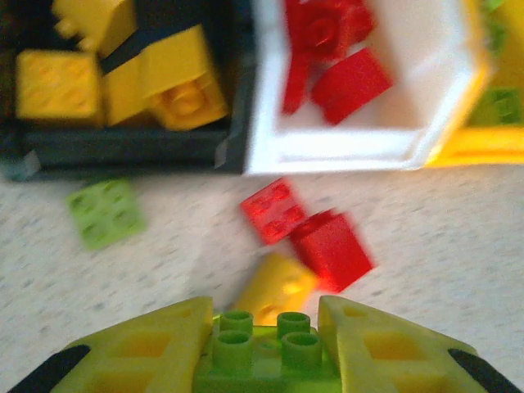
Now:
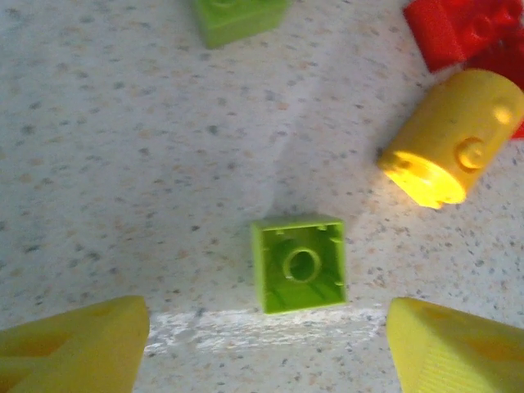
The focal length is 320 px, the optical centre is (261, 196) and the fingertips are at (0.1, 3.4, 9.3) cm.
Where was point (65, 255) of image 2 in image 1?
out of view
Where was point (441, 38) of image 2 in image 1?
[258, 229]
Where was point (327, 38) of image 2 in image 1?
[185, 231]
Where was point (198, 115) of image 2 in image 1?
[88, 297]
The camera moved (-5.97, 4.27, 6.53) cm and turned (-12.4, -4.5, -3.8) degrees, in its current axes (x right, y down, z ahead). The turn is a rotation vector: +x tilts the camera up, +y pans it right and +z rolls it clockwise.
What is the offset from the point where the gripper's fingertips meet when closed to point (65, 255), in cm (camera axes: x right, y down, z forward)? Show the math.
Match in image 1: out of view, so can't triangulate
Estimated depth ≈ 12.0 cm
Right of the camera = (x - centre x) · depth / focal length = (65 - 261) · 12.0 / 320 = -7.3 cm
Down from the camera = (y - centre y) · depth / focal length = (255 - 196) · 12.0 / 320 = 2.2 cm
From the fingertips = (right, down, depth) - fingertips = (-7.3, 2.2, 12.0) - (0.1, 3.4, 9.3) = (-7.4, -1.2, 2.7) cm
Between the fingers? no
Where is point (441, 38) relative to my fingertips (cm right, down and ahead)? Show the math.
Match in image 1: (258, 229)
Lens distortion: small
Without the rotation = (258, 229) rotated by (12.4, 4.5, 3.8) degrees = (283, 160)
Parallax in x = 283 - 441 = -158 px
Pixels from centre = 283 - 261 = 22 px
Depth = (focal length · move right - pixels from centre · move ahead) / parallax = (320 · (-5.97) - 22 · 6.53) / (-158) = (-1910.4 - 143.66) / (-158) = -2054.06 / (-158) = 13.0 cm
Right of the camera = (x - centre x) · depth / focal length = (441 - 261) · 13.0 / 320 = 7.3 cm
Down from the camera = (y - centre y) · depth / focal length = (38 - 196) · 13.0 / 320 = -6.4 cm
From the fingertips = (right, down, depth) - fingertips = (7.3, -6.4, 13.0) - (0.1, 3.4, 9.3) = (7.2, -9.8, 3.7) cm
Between the fingers? no
